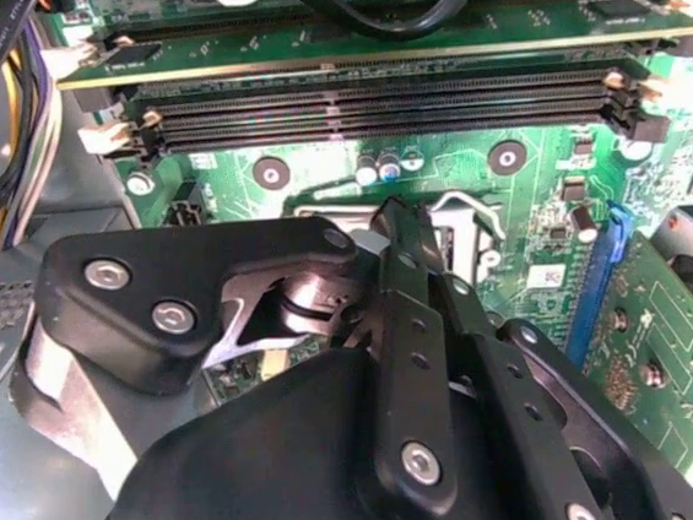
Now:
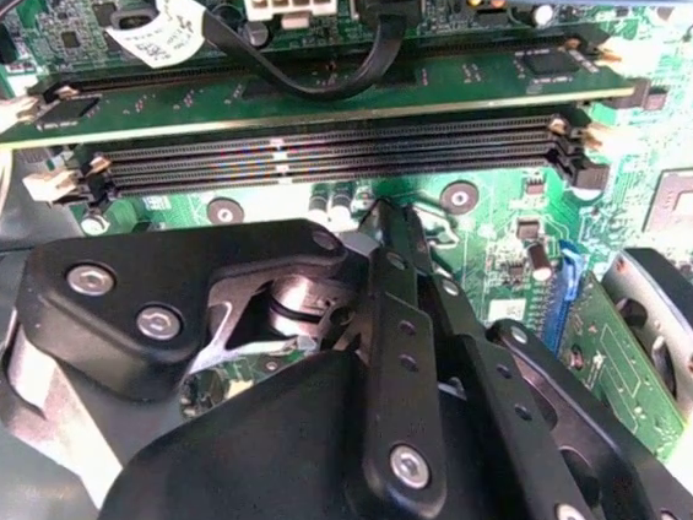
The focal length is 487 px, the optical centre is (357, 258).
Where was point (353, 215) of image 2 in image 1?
[400, 175]
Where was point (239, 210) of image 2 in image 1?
[286, 170]
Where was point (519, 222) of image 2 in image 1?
[565, 183]
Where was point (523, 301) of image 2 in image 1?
[562, 266]
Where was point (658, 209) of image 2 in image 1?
out of view
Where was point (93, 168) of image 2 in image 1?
[146, 122]
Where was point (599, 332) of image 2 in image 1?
[647, 291]
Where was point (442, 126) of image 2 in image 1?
[497, 80]
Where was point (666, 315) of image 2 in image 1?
out of view
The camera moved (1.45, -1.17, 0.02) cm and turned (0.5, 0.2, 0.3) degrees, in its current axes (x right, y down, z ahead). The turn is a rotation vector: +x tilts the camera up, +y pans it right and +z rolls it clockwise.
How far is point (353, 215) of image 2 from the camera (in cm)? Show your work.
Same point in image 1: (400, 175)
Lens distortion: small
Without the rotation = (400, 175) rotated by (-0.5, -0.2, -0.3) degrees = (398, 179)
Parallax in x = 398 - 353 = 45 px
Pixels from centre = 398 - 357 = 41 px
Depth = (focal length * move right - pixels from centre * move ahead) / parallax = (487 * 1.45 - 41 * 0.02) / 45 = (706.15 - 0.82) / 45 = 705.33 / 45 = 15.7 cm
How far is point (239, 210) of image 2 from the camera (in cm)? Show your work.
Same point in image 1: (286, 170)
Lens distortion: small
Without the rotation = (286, 170) rotated by (-0.5, -0.2, -0.3) degrees = (284, 175)
Parallax in x = 284 - 239 = 45 px
Pixels from centre = 284 - 357 = -73 px
Depth = (focal length * move right - pixels from centre * move ahead) / parallax = (487 * 1.45 - (-73) * 0.02) / 45 = (706.15 - (-1.46)) / 45 = 707.61 / 45 = 15.7 cm
